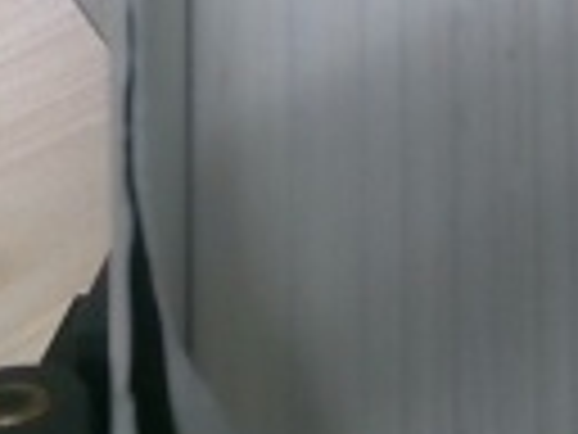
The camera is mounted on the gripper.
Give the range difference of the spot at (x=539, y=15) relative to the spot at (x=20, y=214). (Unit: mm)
-209
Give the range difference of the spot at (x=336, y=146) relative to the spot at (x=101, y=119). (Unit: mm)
-205
